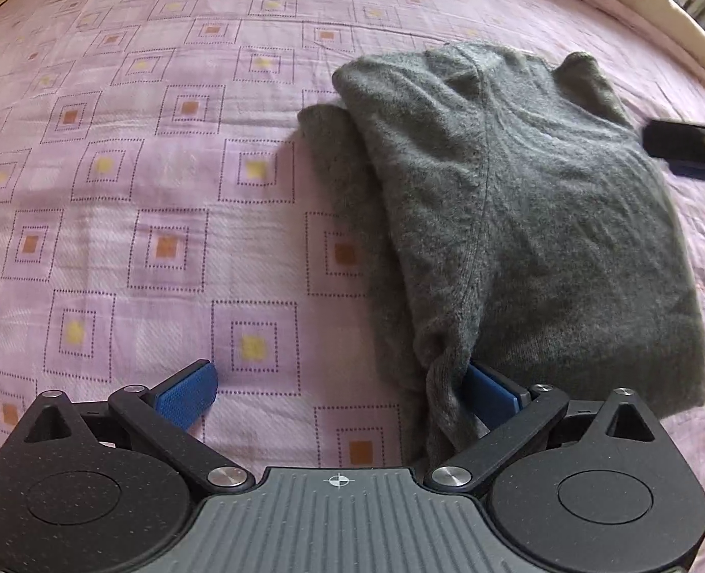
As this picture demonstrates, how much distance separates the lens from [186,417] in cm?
10.4

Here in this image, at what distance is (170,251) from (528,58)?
0.273 m

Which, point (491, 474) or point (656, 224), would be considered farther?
point (656, 224)

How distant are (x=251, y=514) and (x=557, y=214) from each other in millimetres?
164

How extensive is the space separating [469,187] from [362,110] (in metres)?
0.061

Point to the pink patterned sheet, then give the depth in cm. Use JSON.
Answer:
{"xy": [139, 193], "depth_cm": 15.3}

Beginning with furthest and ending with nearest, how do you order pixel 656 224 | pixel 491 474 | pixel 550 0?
pixel 550 0, pixel 656 224, pixel 491 474

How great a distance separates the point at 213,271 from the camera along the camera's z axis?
0.487ft

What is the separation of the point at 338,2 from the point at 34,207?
0.254 m

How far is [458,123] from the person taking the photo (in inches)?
6.27

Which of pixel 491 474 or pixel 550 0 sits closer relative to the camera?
pixel 491 474

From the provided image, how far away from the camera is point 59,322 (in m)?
0.127

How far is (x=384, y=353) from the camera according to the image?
0.150 meters

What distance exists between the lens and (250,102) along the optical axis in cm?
18.2

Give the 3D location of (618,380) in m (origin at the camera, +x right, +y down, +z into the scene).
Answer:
(0.121, 0.043, 0.139)

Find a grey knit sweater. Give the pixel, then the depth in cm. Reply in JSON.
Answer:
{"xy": [521, 223], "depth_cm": 14.6}

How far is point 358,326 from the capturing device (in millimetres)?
152

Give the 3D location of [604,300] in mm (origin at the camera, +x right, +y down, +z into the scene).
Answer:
(114, 7, 145)

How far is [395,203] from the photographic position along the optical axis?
0.492 feet
